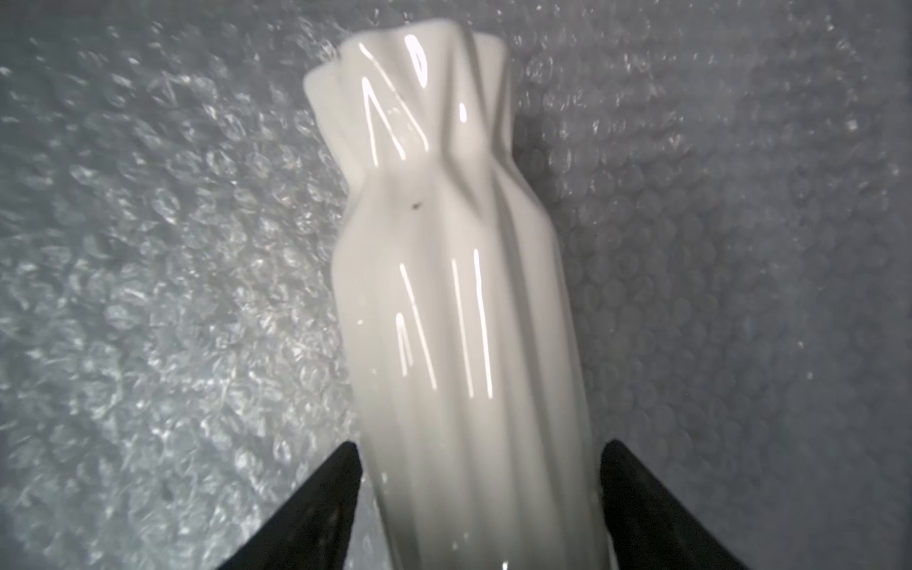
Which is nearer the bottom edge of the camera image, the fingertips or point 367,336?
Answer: the fingertips
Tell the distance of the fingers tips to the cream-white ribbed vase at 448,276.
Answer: about 2.4 in
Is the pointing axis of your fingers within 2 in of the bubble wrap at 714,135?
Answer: no
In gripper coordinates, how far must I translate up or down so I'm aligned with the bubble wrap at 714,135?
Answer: up: 3.1 in
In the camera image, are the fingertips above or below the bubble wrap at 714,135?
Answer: below
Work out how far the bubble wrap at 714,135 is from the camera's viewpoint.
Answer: about 5.0 in
